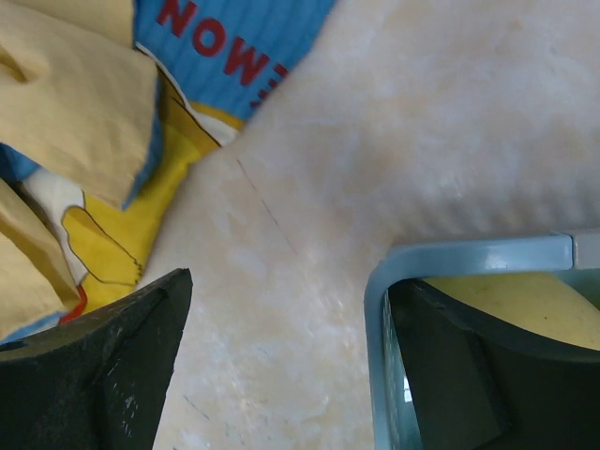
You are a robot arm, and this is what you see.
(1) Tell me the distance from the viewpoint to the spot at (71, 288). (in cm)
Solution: Somewhere near 23.8 cm.
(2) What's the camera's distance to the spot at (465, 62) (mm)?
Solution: I'd estimate 184 mm.
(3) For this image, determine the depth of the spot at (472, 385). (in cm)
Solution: Its depth is about 8.3 cm.
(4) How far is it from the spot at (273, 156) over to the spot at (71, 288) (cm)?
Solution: Roughly 15.9 cm.
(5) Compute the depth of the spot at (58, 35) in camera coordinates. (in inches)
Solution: Depth: 6.4 in.
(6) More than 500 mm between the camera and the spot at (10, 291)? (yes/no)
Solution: no
